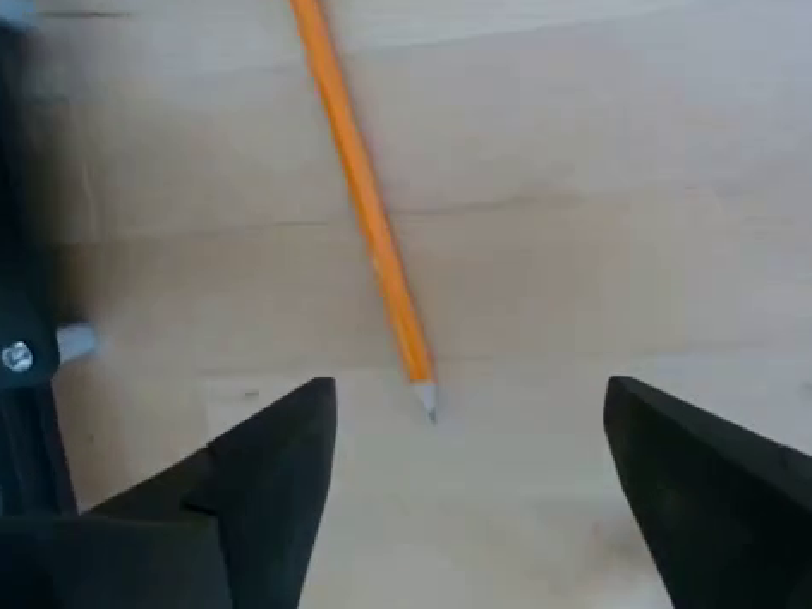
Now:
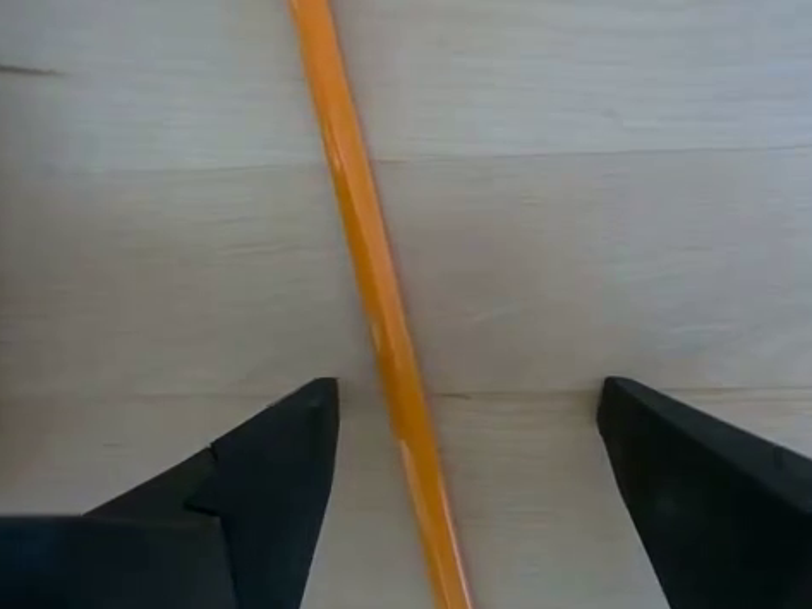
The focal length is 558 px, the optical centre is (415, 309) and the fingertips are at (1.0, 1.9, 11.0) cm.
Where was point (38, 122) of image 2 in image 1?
[121, 50]
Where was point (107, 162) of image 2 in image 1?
[170, 72]
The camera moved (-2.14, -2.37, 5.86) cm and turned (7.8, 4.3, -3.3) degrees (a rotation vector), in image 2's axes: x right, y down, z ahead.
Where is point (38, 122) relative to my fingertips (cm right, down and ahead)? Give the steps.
Same point in image 1: (121, 50)
Lens distortion: small
With the camera's turn undone = (121, 50) rotated by (-7.8, -4.3, 3.3) degrees = (97, 112)
Disparity in x = 97 - 38 = 59 px
Pixels from centre = 97 - 415 = -318 px
Depth = (focal length * move right - pixels from centre * move ahead) / disparity = (558 * (-2.14) - (-318) * 5.86) / 59 = (-1194.12 - (-1863.48)) / 59 = 669.36 / 59 = 11.3 cm
Right of the camera = (x - centre x) * depth / focal length = (38 - 415) * 11.3 / 558 = -7.6 cm
Down from the camera = (y - centre y) * depth / focal length = (122 - 309) * 11.3 / 558 = -3.8 cm
From the fingertips = (right, down, depth) - fingertips = (-7.6, -3.8, 11.3) - (1.0, 1.9, 11.0) = (-8.6, -5.7, 0.3) cm
Between the fingers? no
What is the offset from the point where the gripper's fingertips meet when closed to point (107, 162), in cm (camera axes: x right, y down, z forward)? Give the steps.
Same point in image 1: (170, 72)
Lens distortion: small
With the camera's turn undone = (170, 72) rotated by (-7.8, -4.3, 3.3) degrees = (144, 136)
Disparity in x = 144 - 107 = 37 px
Pixels from centre = 144 - 415 = -271 px
Depth = (focal length * move right - pixels from centre * move ahead) / disparity = (558 * (-2.14) - (-271) * 5.86) / 37 = (-1194.12 - (-1588.06)) / 37 = 393.94 / 37 = 10.6 cm
Right of the camera = (x - centre x) * depth / focal length = (107 - 415) * 10.6 / 558 = -5.9 cm
Down from the camera = (y - centre y) * depth / focal length = (162 - 309) * 10.6 / 558 = -2.8 cm
From the fingertips = (right, down, depth) - fingertips = (-5.9, -2.8, 10.6) - (1.0, 1.9, 11.0) = (-6.9, -4.7, -0.4) cm
Between the fingers? no
